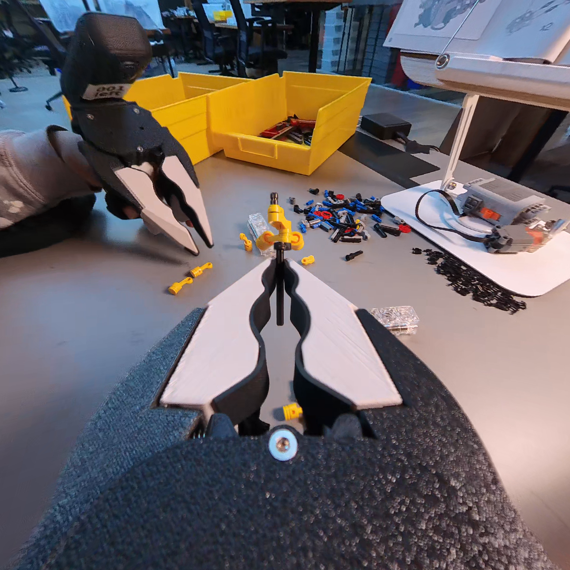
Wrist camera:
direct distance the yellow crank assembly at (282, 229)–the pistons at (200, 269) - 16.1cm
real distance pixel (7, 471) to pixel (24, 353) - 9.5cm
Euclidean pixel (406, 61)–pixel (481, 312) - 29.5cm
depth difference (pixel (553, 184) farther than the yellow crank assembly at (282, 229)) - 164.8cm
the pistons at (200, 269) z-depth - 27.2cm
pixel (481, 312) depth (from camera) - 24.0cm
